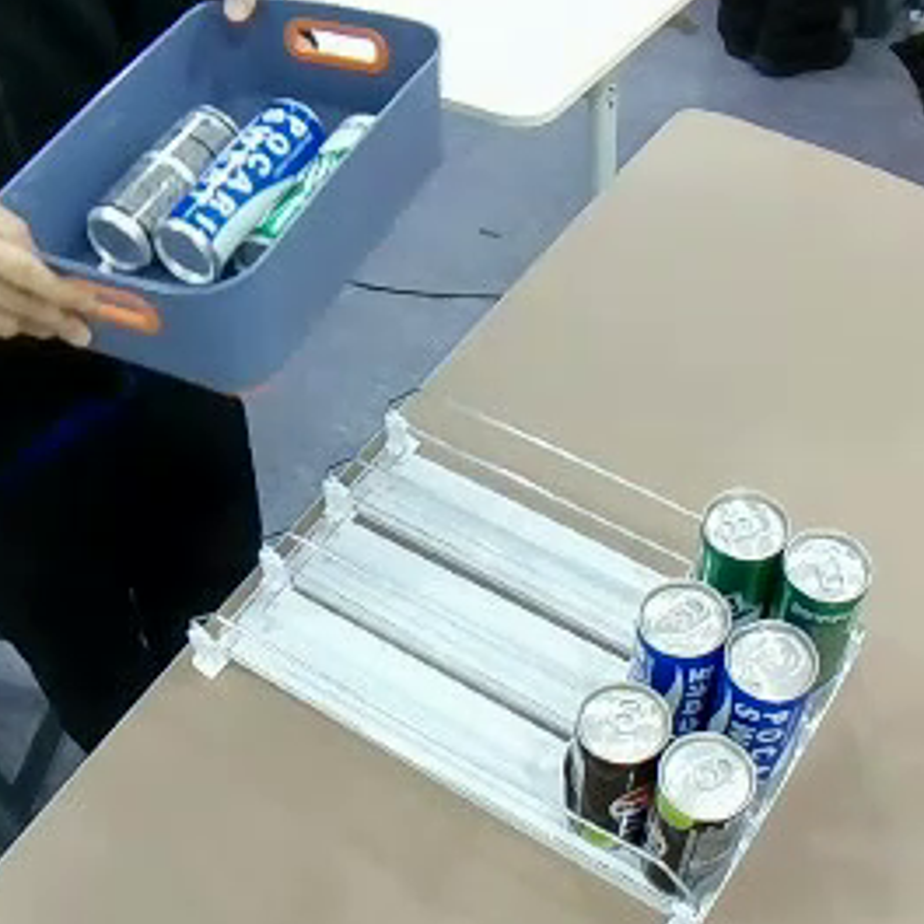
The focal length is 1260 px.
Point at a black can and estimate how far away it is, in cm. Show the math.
Position in the image: (624, 722)
Endpoints: (568, 751), (656, 774)
Size in pixels = √((656 - 568)² + (774 - 751)²) = 91 px
Physical size ≈ 4.9 cm
Distance from the camera = focal length · physical size / size in pixels = 1260 · 4.9 / 91 = 67.8 cm
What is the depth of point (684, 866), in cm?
69.0
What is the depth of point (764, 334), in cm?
97.8
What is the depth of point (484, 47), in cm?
125.6
